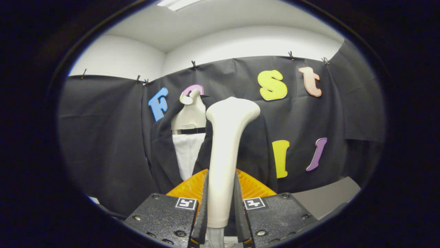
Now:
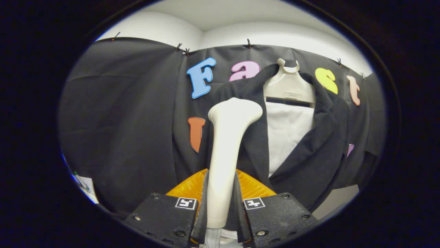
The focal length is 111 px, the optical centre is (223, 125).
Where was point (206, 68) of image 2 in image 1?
[161, 98]
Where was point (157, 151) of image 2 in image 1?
[139, 175]
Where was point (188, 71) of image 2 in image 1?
[149, 103]
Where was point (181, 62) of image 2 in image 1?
[142, 93]
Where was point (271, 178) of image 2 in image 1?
hidden
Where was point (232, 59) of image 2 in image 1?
[181, 85]
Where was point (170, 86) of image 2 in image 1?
[136, 119]
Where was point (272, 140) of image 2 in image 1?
[179, 163]
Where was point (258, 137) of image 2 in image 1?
[167, 162]
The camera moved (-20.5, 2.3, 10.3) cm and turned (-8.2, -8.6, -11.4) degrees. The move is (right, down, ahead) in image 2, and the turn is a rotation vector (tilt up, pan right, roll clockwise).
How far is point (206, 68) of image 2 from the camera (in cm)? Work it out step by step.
Match in image 1: (161, 98)
Lens distortion: too large to triangulate
Estimated depth ≈ 74.5 cm
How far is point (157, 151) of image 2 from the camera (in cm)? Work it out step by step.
Match in image 1: (139, 175)
Lens distortion: too large to triangulate
Estimated depth ≈ 71.7 cm
